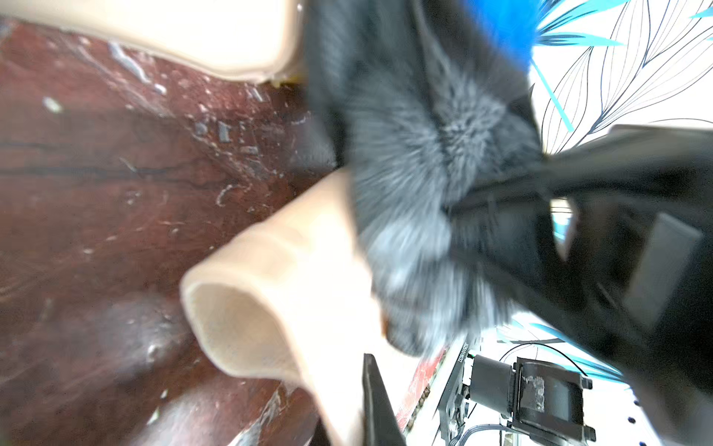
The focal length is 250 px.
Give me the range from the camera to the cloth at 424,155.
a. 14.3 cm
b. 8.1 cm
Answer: b
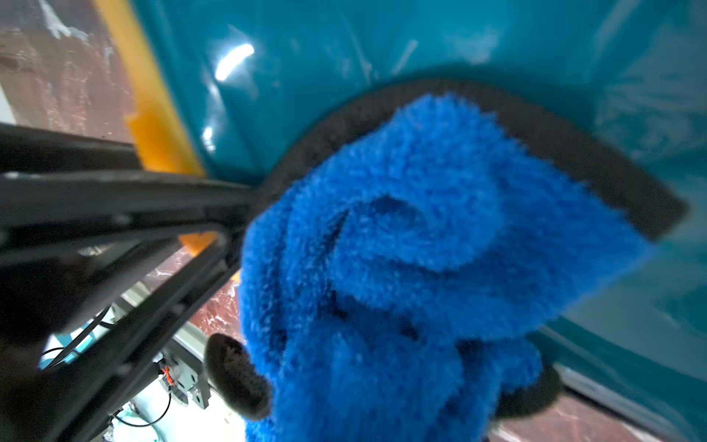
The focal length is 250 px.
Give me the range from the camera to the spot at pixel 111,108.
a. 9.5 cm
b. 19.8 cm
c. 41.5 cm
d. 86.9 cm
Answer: b
